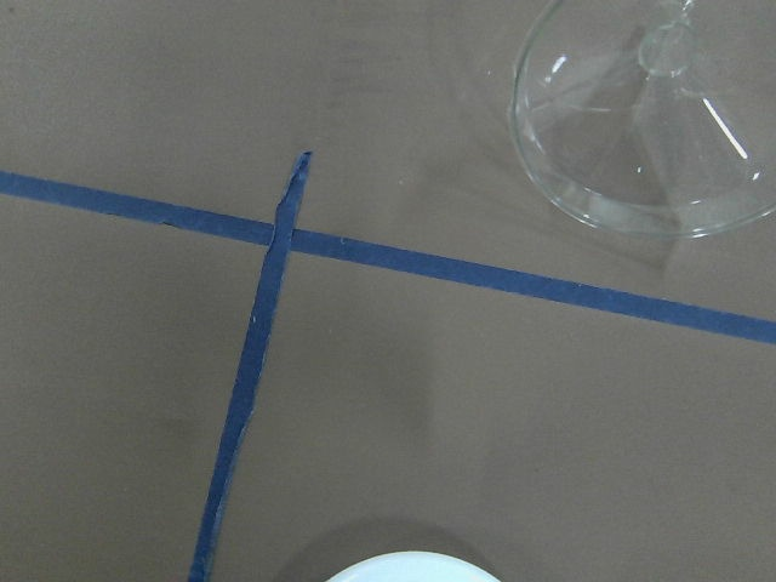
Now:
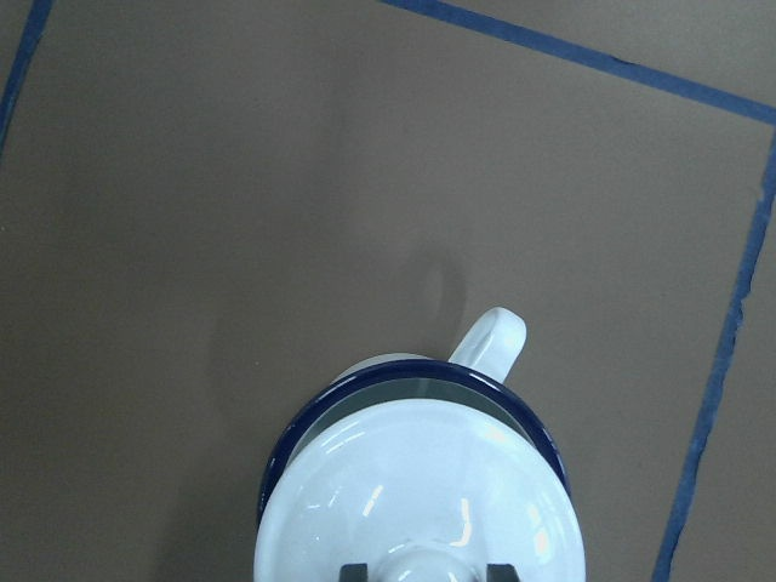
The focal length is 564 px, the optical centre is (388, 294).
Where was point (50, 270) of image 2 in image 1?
out of view
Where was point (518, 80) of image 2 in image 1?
out of view
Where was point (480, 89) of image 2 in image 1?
out of view
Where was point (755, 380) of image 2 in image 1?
out of view
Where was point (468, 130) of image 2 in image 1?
out of view
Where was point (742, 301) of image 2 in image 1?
out of view
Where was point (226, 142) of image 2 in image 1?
[505, 536]
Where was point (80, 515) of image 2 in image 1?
out of view
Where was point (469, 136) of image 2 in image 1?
out of view
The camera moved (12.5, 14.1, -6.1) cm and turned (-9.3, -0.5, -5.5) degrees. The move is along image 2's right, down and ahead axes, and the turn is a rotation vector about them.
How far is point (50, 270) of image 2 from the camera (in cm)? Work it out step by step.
Same point in image 1: out of view, so can't triangulate
Depth by eye ≈ 28.9 cm
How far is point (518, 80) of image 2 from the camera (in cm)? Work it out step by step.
Same point in image 1: out of view, so can't triangulate
Depth by eye ≈ 30.1 cm
